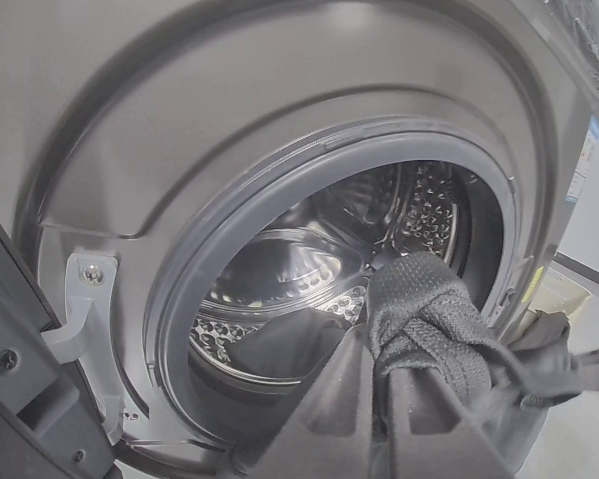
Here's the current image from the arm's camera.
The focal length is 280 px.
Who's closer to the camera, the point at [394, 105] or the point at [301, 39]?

point at [301, 39]

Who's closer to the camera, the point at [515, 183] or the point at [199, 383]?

point at [515, 183]

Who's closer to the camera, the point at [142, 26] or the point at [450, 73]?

point at [142, 26]

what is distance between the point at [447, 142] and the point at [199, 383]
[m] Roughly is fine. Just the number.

0.26

